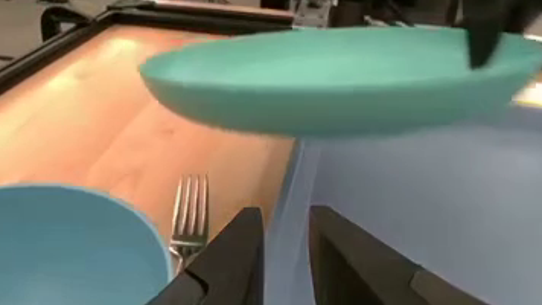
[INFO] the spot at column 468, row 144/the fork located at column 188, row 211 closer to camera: The fork located at column 188, row 211
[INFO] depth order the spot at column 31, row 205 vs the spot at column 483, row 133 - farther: The spot at column 483, row 133
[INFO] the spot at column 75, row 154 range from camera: 17.0 in
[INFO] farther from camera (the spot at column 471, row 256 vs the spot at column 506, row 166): The spot at column 506, row 166
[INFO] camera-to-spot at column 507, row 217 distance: 15.7 in
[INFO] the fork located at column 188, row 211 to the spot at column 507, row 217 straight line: 9.8 in
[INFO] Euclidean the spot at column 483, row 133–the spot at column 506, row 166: 2.6 in
